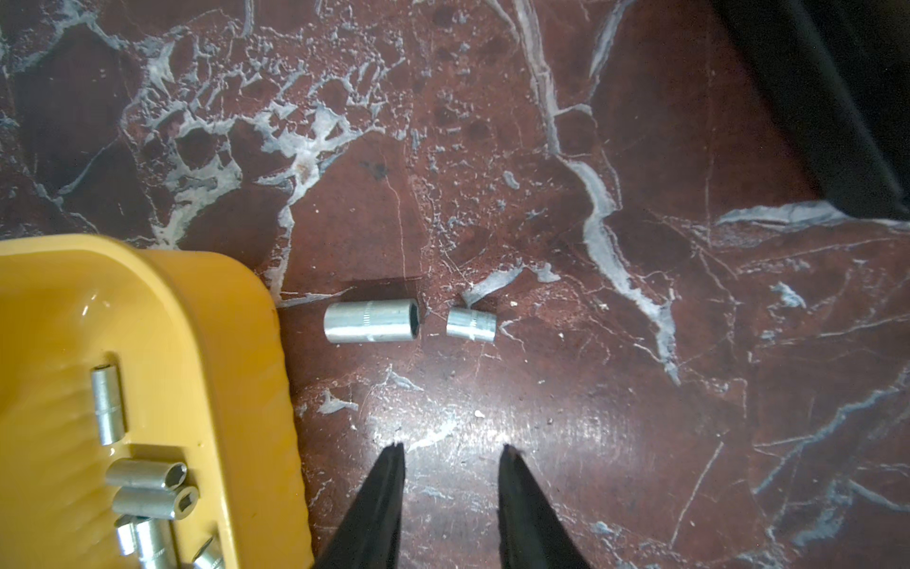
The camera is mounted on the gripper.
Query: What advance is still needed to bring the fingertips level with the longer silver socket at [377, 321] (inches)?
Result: 3 inches
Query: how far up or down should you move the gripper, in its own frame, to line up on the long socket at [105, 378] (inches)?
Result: 2 inches down
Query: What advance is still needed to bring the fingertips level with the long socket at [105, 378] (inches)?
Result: 4 inches
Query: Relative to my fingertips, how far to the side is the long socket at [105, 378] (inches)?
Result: 9 inches to the left
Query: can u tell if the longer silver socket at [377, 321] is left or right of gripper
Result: left
